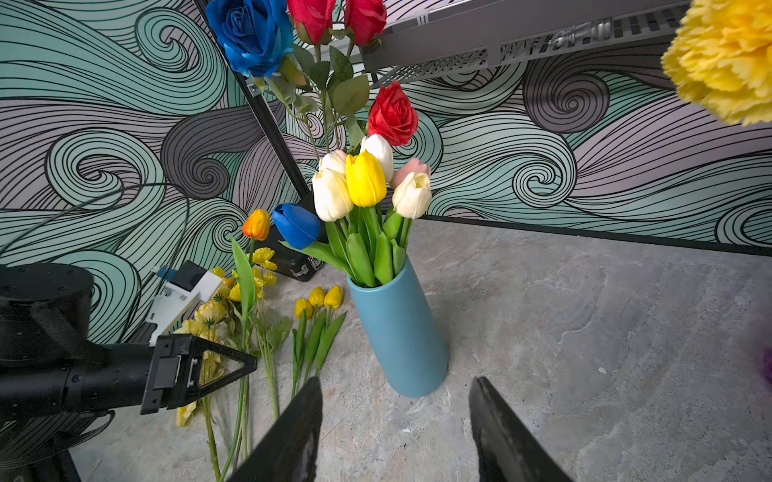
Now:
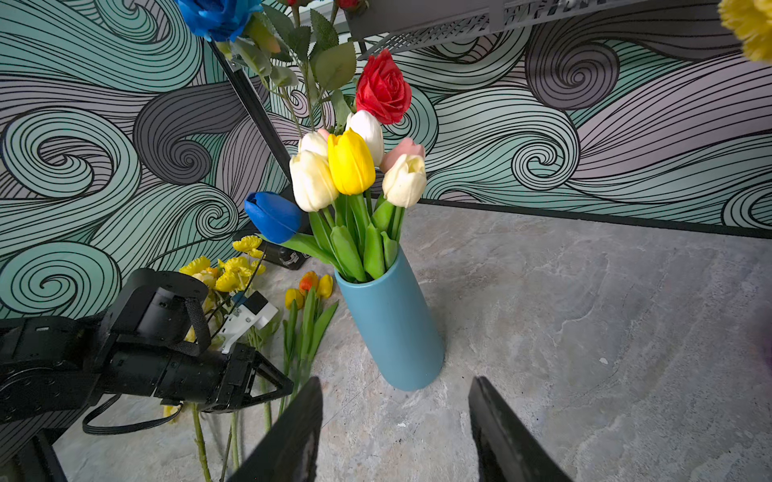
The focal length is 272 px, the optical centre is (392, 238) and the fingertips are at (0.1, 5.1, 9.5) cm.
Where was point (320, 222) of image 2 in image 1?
[336, 231]
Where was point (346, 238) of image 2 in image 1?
[360, 245]
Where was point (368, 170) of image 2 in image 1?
[380, 186]
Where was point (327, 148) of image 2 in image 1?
[344, 166]
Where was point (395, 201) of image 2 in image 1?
[404, 213]
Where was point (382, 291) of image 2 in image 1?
[390, 296]
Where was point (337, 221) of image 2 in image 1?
[351, 231]
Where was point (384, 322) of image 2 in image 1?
[391, 326]
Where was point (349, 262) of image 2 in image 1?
[361, 268]
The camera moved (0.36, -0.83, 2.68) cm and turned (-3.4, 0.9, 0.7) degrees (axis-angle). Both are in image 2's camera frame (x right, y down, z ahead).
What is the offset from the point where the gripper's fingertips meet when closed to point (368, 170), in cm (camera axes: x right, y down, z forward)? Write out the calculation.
Match in image 1: (380, 186)
Lens distortion: small
Corrected for the turn = (380, 186) rotated by (3.4, -0.9, -0.7) degrees = (375, 169)
Parallax in x = 375 − 368 = 7 px, too small to triangulate
Depth ≈ 20.4 cm
Right of the camera ≈ -1.9 cm
Down from the camera ≈ -4.8 cm
Offset = (right, down, depth) − fingertips = (-1.9, -4.8, 20.4) − (0.1, 5.1, 9.5) = (-2.0, -9.9, 10.9) cm
Between the fingers? no
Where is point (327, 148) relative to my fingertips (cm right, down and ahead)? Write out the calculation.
Match in image 1: (344, 166)
Lens distortion: small
Corrected for the turn = (344, 166) rotated by (3.4, -0.9, -0.7) degrees = (338, 149)
Parallax in x = 338 − 327 = 11 px
Pixels from centre = 338 − 392 = -54 px
Depth = (focal length × move right − pixels from centre × move ahead) / parallax = (272 × 0.36 − (-54) × 2.68) / 11 = (97.92 − (-144.72)) / 11 = 242.64 / 11 = 22.1 cm
Right of the camera ≈ -5.4 cm
Down from the camera ≈ -6.9 cm
Offset = (right, down, depth) − fingertips = (-5.4, -6.9, 22.1) − (0.1, 5.1, 9.5) = (-5.5, -12.0, 12.6) cm
Between the fingers? no
